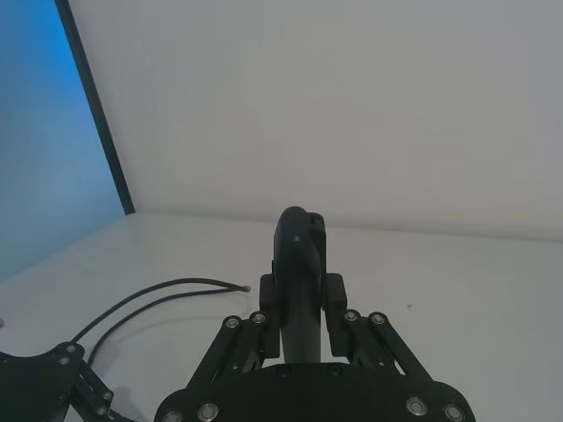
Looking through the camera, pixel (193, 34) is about 0.618 m away.
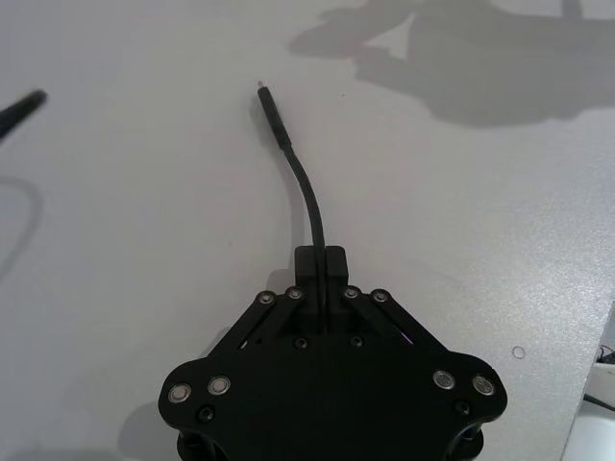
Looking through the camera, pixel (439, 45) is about 0.248 m away.
